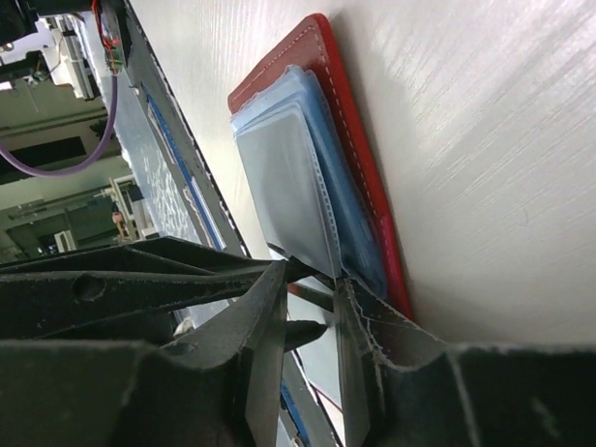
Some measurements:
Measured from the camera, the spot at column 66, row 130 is 496 centimetres away.
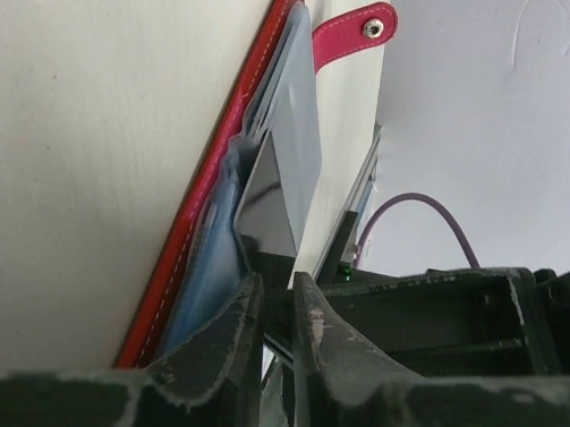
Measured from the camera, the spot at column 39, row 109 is 7 centimetres away.
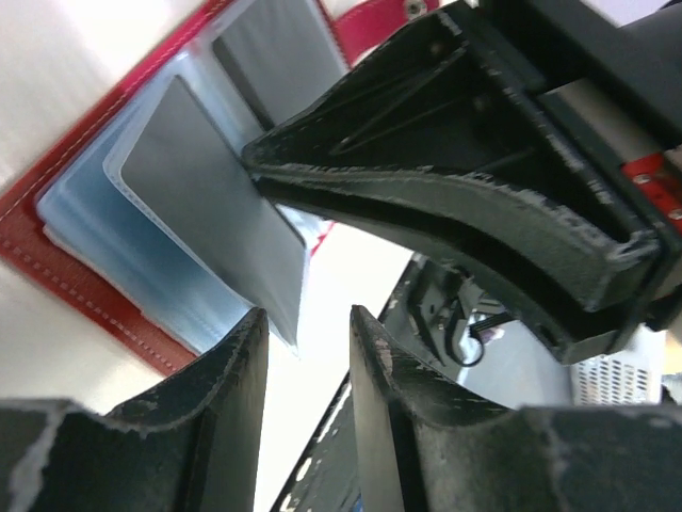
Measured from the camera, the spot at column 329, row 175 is 14 centimetres away.
